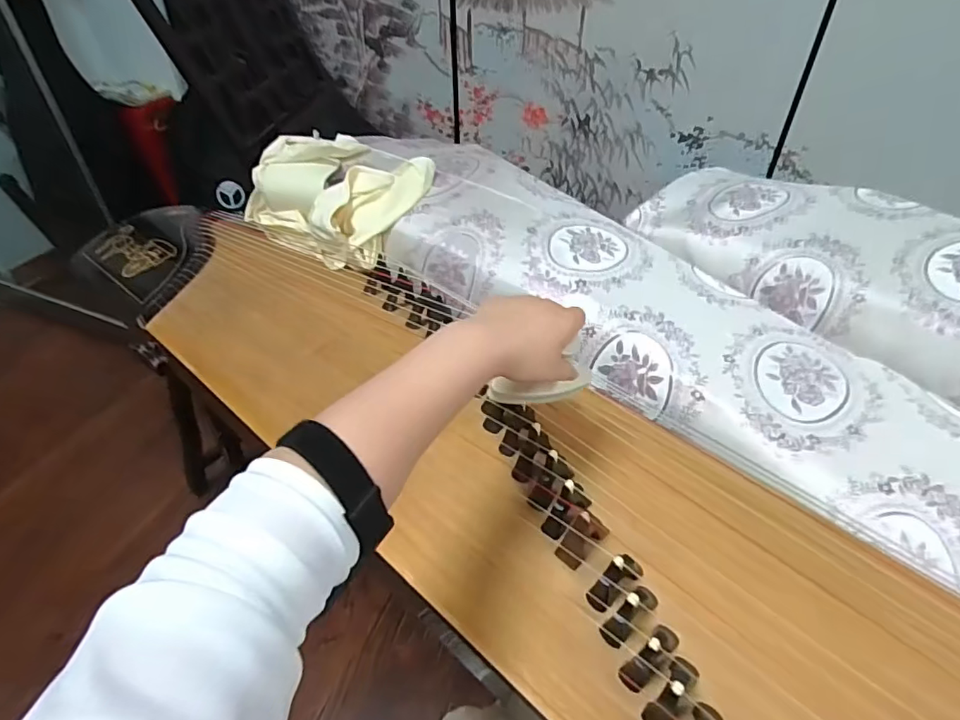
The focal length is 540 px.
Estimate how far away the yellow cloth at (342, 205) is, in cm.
93.9
